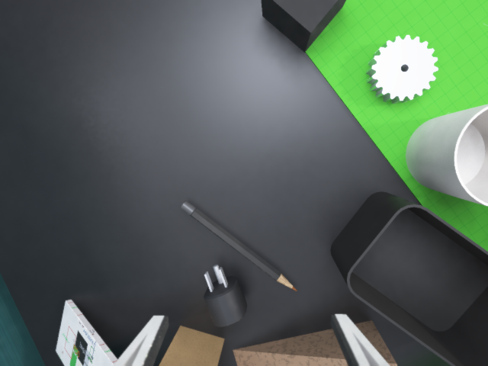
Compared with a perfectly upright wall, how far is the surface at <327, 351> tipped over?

0°

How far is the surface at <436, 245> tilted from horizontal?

0°

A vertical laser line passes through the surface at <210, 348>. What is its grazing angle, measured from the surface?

0°

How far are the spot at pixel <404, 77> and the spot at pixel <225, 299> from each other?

21.6 centimeters

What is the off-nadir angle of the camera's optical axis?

8°

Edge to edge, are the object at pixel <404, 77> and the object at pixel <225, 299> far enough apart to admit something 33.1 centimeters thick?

no

